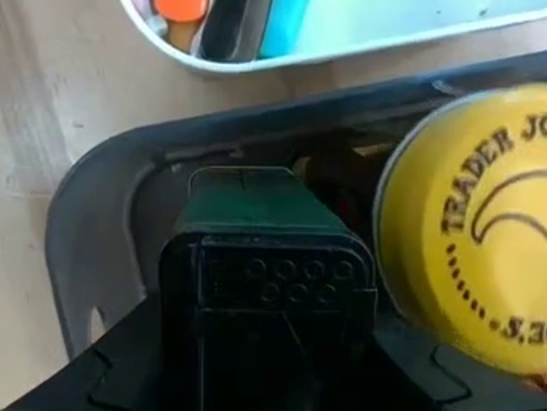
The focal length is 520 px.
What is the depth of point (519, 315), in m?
0.092
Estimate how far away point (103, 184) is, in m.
0.184
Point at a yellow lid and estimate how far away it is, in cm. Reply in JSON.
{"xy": [531, 231], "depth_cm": 9.1}
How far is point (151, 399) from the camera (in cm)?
6.6
